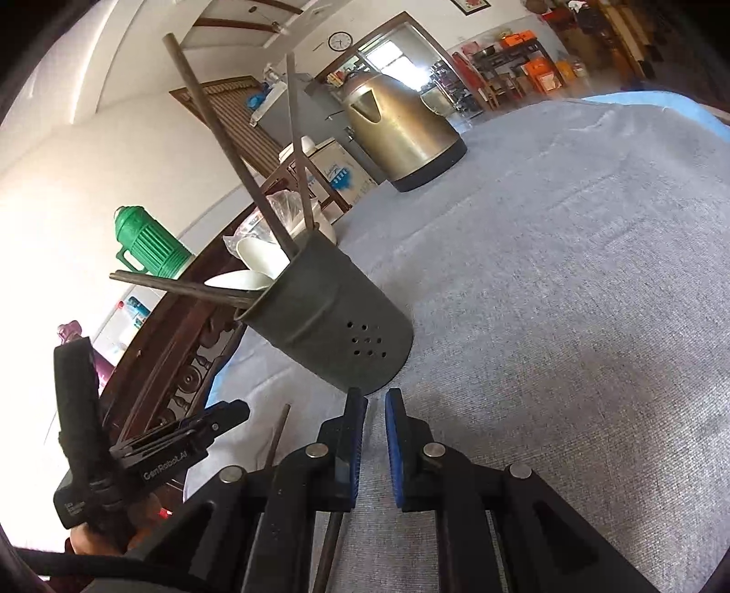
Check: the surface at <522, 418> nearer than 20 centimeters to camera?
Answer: Yep.
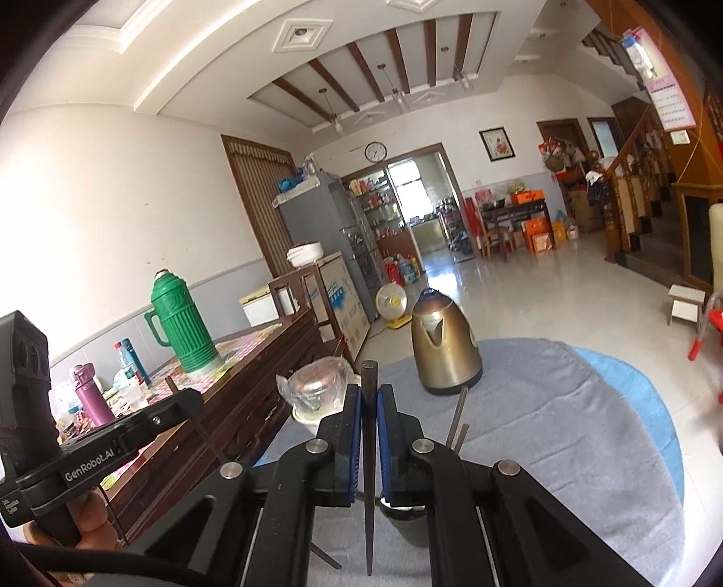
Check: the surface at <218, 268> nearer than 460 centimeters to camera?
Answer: Yep.
